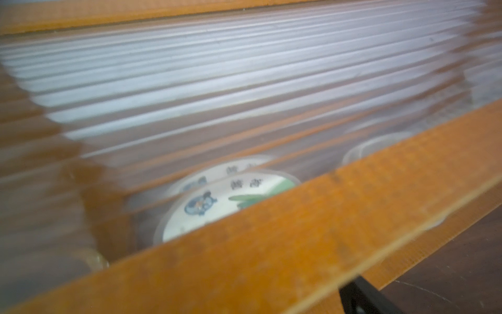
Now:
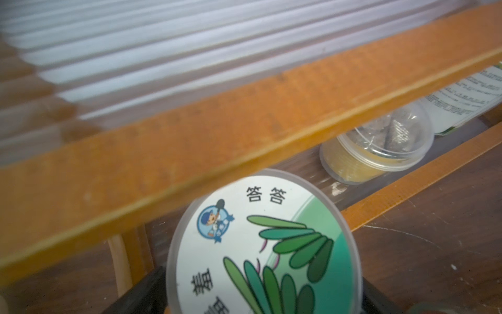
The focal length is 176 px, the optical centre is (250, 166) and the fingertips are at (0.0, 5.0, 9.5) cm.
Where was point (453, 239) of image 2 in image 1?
[473, 299]
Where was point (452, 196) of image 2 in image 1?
[466, 247]
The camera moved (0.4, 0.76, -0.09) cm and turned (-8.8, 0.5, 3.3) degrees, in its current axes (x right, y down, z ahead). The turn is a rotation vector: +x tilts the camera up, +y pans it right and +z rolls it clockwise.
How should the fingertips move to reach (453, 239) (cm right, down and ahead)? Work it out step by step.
Same point in image 1: (473, 299)
Lens distortion: small
Corrected for the turn = (473, 299) rotated by (8.8, -0.5, -3.3) degrees = (455, 248)
Shift in y = 248 - 239 = 9 px, too small to triangulate
Estimated depth ≈ 18.6 cm
Right of the camera ≈ 21.5 cm
Down from the camera ≈ 7.1 cm
Offset = (right, down, depth) - fingertips = (21.5, 7.1, 18.6) - (0.0, 5.0, 9.5) = (21.5, 2.1, 9.1) cm
Would closing now pinch that exact spot? no
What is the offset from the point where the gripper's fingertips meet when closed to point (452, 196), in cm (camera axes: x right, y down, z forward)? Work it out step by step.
Same point in image 1: (466, 247)
Lens distortion: small
Corrected for the turn = (466, 247) rotated by (8.8, -0.5, -3.3) degrees = (455, 204)
Shift in y = 204 - 196 = 8 px, too small to triangulate
Estimated depth ≈ 20.4 cm
Right of the camera ≈ 23.5 cm
Down from the camera ≈ 3.1 cm
Offset = (right, down, depth) - fingertips = (23.5, 3.1, 20.4) - (0.0, 5.0, 9.5) = (23.5, -1.9, 10.9) cm
Would closing now pinch that exact spot? no
